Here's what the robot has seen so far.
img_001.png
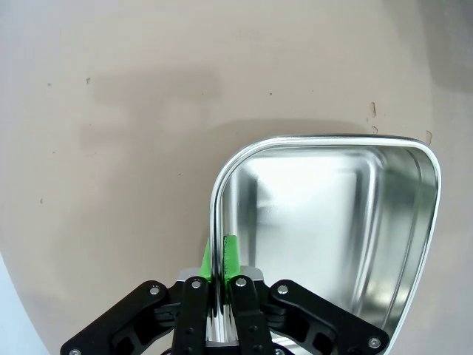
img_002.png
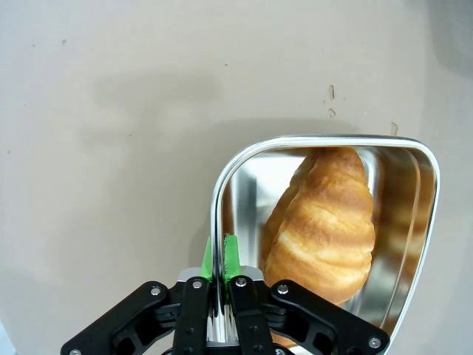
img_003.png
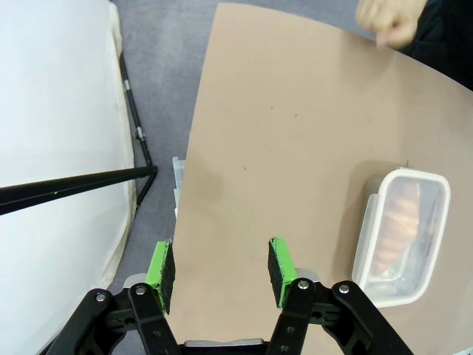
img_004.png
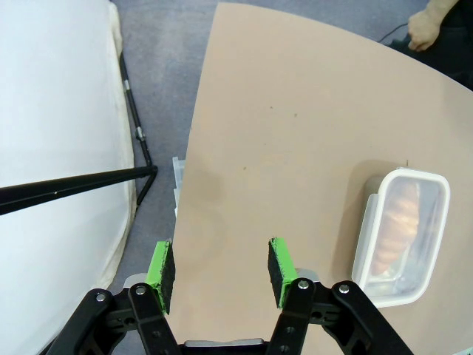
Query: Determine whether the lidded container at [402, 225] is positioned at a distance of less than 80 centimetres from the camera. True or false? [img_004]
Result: True.
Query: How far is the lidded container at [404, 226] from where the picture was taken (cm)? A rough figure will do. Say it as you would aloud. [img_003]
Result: Thirty-five centimetres.
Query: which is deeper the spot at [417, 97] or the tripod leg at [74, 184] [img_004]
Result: The tripod leg at [74, 184].
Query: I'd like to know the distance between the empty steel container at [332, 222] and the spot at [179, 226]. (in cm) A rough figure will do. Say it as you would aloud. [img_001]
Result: Ten centimetres.
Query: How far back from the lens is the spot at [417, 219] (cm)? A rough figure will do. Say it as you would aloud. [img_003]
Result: Thirty-three centimetres.
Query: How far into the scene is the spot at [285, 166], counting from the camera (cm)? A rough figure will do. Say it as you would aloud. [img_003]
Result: Thirty-four centimetres.
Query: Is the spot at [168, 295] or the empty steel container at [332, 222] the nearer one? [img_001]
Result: The spot at [168, 295].
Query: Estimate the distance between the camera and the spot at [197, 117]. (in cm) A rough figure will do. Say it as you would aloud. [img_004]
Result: Thirty-three centimetres.
